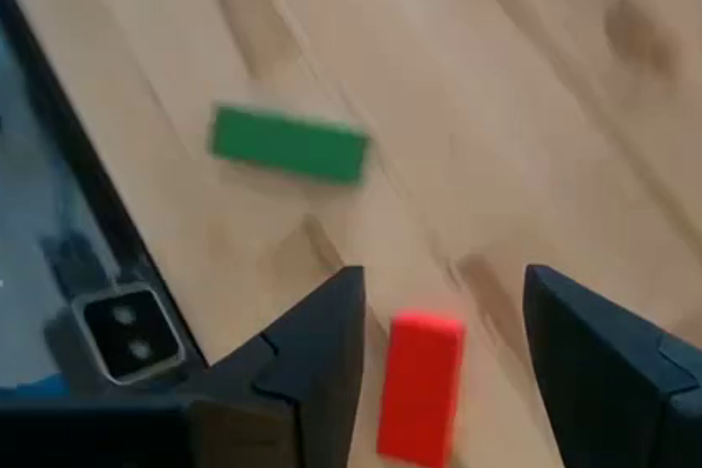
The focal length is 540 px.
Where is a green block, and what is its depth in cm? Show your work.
Position in the image: (288, 144)
Edges: (283, 170), (294, 117)
Size in pixels = √((294 − 283)² + (170 − 117)²) = 54 px
Real size ≈ 2.5 cm
Depth = focal length × real size ÷ size in pixels = 540 × 2.5 ÷ 54 = 25.0 cm
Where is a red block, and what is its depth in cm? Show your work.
Position in the image: (420, 390)
Edges: (383, 386), (458, 395)
Size in pixels = √((458 − 383)² + (395 − 386)²) = 76 px
Real size ≈ 3.1 cm
Depth = focal length × real size ÷ size in pixels = 540 × 3.1 ÷ 76 = 22.0 cm
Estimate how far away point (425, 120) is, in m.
0.238
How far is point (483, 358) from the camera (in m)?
0.230
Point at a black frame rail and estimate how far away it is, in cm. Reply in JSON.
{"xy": [75, 144], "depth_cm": 30.3}
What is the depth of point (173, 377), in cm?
25.3
